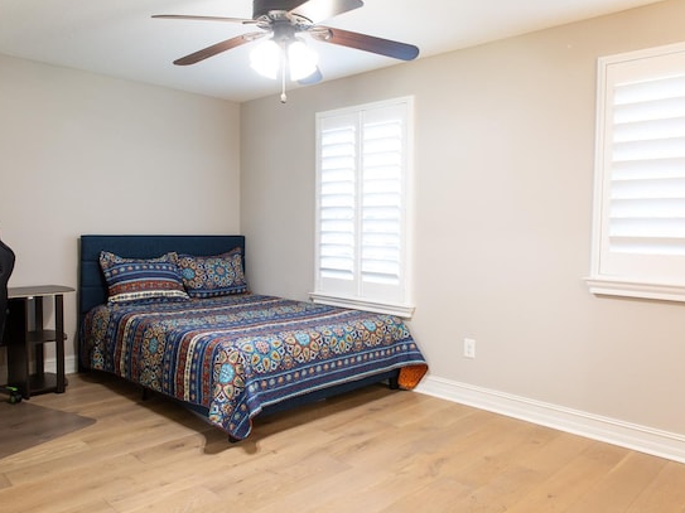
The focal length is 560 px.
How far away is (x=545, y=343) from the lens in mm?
3259

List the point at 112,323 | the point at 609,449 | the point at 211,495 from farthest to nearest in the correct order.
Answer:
the point at 112,323 > the point at 609,449 > the point at 211,495

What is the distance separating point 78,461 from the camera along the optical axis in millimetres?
2746

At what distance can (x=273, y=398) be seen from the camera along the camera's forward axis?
9.98 ft

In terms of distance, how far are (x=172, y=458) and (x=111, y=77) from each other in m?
3.09

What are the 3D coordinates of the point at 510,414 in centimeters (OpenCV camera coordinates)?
(103, 97, 340)

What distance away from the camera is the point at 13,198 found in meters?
4.04

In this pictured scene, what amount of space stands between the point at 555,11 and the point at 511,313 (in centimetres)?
172

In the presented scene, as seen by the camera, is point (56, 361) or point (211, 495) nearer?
point (211, 495)

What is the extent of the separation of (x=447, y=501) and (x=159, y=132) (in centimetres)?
376

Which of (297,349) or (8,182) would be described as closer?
(297,349)

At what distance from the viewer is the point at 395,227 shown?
3.98 m

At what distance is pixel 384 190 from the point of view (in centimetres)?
402

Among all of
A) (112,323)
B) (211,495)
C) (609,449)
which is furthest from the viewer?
(112,323)

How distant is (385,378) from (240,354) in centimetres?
123

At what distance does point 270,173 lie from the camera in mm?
5048

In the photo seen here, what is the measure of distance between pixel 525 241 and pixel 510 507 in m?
1.58

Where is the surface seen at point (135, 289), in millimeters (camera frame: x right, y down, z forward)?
(-1549, 246, 4272)

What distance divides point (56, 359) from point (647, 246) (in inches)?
150

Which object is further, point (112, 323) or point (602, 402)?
point (112, 323)

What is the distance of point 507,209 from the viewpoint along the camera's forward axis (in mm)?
3404

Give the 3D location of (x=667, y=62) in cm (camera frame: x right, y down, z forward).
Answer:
(161, -96, 271)

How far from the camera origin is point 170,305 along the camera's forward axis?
422 centimetres
